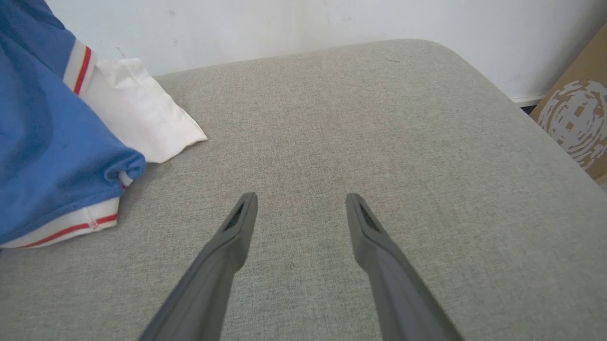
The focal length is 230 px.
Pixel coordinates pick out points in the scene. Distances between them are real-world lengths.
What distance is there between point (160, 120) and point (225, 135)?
0.252ft

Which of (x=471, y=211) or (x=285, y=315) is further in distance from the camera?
(x=471, y=211)

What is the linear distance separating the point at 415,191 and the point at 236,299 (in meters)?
0.152

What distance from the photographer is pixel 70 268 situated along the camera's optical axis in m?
0.162

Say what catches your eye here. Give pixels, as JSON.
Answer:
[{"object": "cardboard box", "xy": [574, 123]}]

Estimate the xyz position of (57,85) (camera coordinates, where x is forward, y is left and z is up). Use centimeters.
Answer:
(18.5, 20.4, 7.1)

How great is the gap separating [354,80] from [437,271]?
227mm

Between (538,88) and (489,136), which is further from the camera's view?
(538,88)

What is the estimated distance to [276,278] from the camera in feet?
0.503

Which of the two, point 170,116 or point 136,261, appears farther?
point 170,116

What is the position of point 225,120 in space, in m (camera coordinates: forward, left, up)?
(0.249, 0.081, 0.054)

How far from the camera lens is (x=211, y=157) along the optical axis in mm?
217

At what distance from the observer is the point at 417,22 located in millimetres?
462

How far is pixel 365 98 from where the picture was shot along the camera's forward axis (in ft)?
0.862

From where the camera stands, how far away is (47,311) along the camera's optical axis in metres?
0.148

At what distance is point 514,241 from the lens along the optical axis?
0.526 feet

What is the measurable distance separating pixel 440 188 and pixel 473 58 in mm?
541

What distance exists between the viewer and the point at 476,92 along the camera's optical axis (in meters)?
0.271
